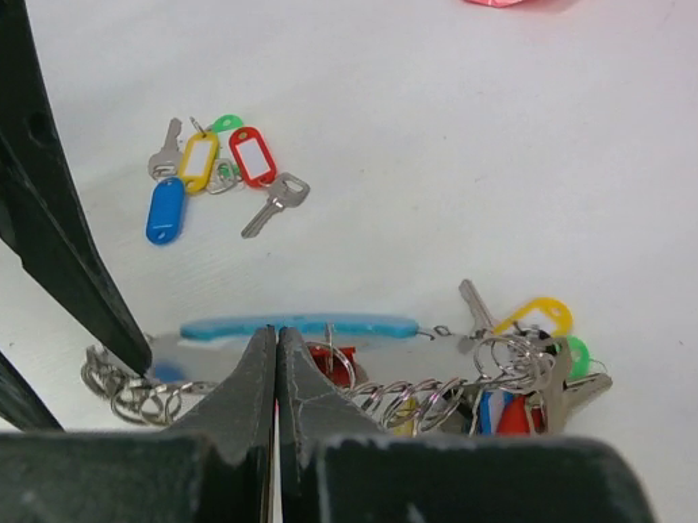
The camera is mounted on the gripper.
Q1. Out of the red tag at 248,146 and the silver key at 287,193, which is farther from where the gripper's fingertips are?
A1. The red tag

Q2. Horizontal direction for moving the blue tag at 167,214 to the silver key? (left/right)
A2. Right

Q3. Would the fingertips end up short of the blue tag at 167,214 if the gripper moved forward exactly 200 millimeters?
A3. No

